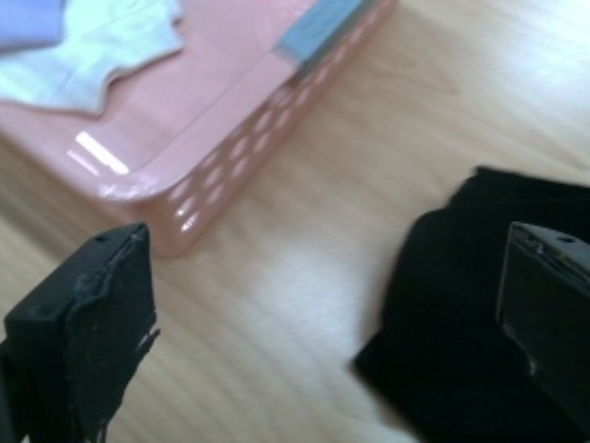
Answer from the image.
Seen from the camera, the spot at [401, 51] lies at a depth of 24.4 centimetres.
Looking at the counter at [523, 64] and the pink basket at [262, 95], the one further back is the counter.
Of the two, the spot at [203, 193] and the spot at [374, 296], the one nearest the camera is the spot at [203, 193].
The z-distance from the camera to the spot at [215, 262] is 19.5 centimetres.
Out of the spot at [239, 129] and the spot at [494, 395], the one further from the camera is the spot at [494, 395].
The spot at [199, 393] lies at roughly 17.6 centimetres from the camera.
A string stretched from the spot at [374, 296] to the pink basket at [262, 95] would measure 10.3 centimetres.
